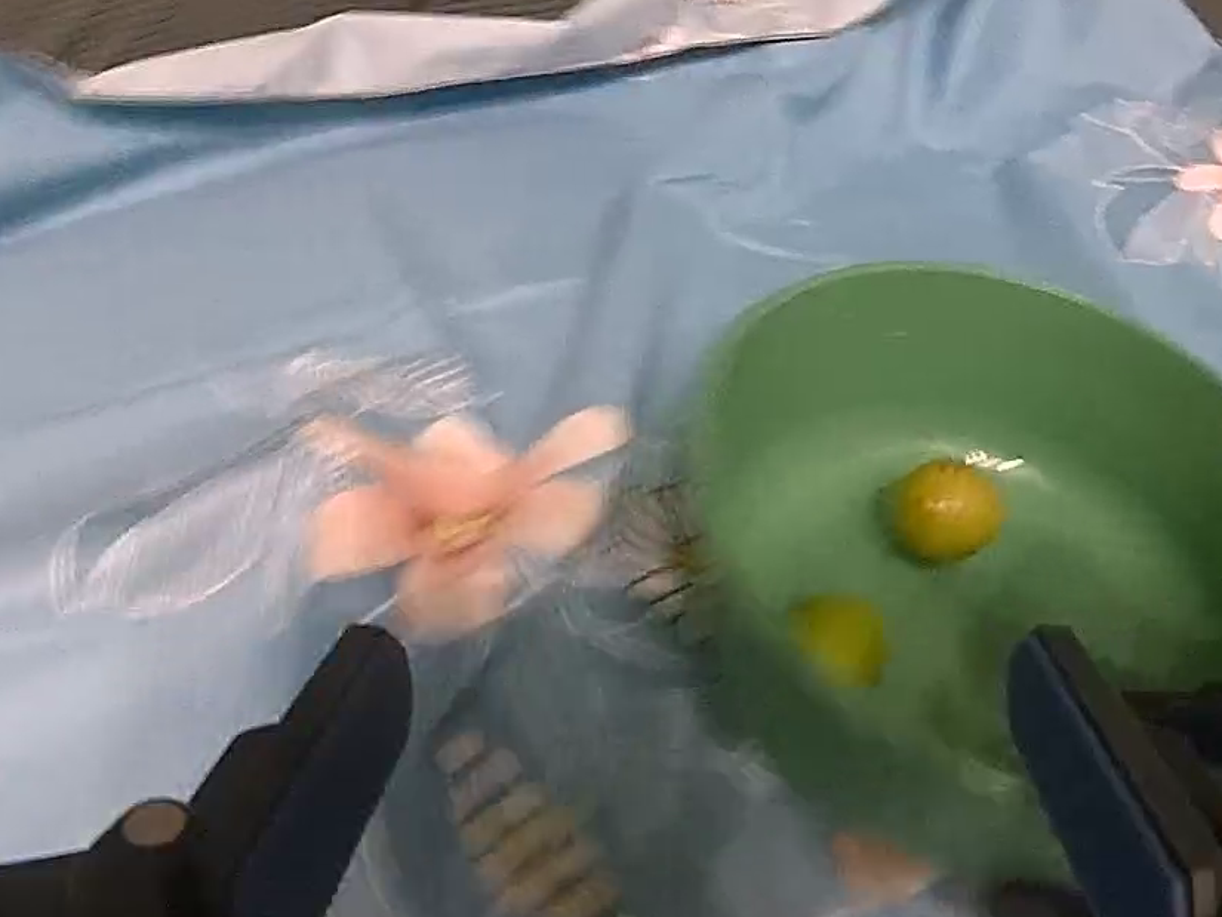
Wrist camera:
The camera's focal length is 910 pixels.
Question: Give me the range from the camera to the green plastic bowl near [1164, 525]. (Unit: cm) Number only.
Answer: 29.6

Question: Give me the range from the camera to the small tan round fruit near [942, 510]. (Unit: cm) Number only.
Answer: 28.5

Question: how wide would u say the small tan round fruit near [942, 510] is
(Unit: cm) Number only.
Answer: 3.8

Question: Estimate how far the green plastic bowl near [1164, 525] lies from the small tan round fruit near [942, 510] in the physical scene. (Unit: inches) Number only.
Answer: 3.5

